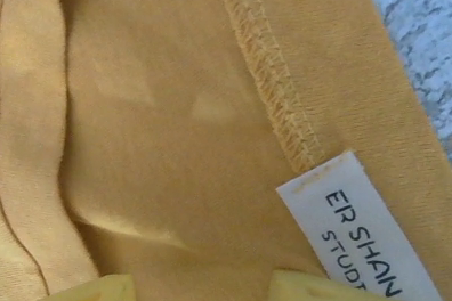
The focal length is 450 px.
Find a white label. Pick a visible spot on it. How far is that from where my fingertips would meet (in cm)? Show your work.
Where the fingertips would meet: pixel (205, 293), depth ≈ 9.3 cm
White label: pixel (364, 233), depth ≈ 8.3 cm
Forward = object depth − fingertip depth = 8.3 − 9.3 = -1.0 cm
Right of the fingertips ≈ 3.0 cm
Down from the fingertips ≈ -1.5 cm
Total distance = √(forward² + right² + down²) = √((-1.0)² + 3.0² + (-1.5)²) = 3.5 cm
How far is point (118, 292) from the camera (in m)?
0.081
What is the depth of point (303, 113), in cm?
8.2
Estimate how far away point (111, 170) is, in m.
0.096
